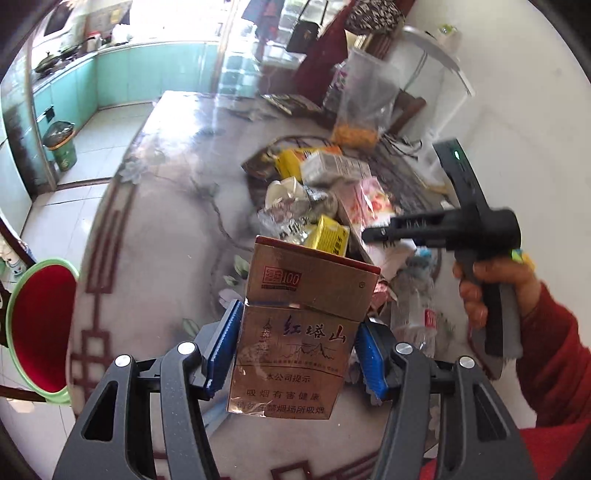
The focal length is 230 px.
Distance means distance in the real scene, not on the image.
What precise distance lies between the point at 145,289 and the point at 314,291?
0.210m

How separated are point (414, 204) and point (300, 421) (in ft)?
1.703

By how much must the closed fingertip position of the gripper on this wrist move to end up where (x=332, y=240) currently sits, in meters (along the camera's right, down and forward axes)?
(0.043, -0.045, 0.136)

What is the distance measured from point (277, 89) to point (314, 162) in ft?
3.072

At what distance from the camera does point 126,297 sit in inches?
7.63

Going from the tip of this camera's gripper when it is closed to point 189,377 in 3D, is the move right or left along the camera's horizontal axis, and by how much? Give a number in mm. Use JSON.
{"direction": "left", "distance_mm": 35}

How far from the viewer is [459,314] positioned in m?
0.345

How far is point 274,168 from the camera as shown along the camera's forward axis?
36.4cm

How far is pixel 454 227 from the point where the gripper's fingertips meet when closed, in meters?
0.141

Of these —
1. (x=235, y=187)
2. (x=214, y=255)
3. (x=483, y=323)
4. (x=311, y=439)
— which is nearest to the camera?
(x=483, y=323)

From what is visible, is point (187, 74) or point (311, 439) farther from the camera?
point (187, 74)

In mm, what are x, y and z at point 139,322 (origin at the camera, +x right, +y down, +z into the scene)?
(-163, 77, 186)

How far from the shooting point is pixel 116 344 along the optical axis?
0.536 feet

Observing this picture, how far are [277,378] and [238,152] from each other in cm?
39.2

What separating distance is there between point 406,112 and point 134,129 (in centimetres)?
206.7

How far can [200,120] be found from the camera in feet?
1.374

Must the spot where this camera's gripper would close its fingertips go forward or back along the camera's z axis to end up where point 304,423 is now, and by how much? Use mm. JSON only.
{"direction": "forward", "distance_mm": 53}

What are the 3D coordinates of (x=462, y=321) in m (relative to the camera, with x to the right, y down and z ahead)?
(0.322, 0.141, 0.337)

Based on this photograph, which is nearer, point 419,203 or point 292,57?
point 419,203

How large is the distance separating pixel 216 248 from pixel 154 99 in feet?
8.674

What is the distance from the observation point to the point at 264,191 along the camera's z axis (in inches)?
13.75

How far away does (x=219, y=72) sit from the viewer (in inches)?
31.93

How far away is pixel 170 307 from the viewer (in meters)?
0.209

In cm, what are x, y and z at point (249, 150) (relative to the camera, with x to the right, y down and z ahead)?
(-9.0, -19.0, 40.2)

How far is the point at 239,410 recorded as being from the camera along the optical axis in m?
0.087

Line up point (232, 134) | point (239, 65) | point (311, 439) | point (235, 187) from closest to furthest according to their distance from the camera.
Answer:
point (311, 439) < point (235, 187) < point (232, 134) < point (239, 65)

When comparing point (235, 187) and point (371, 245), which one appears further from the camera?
point (235, 187)
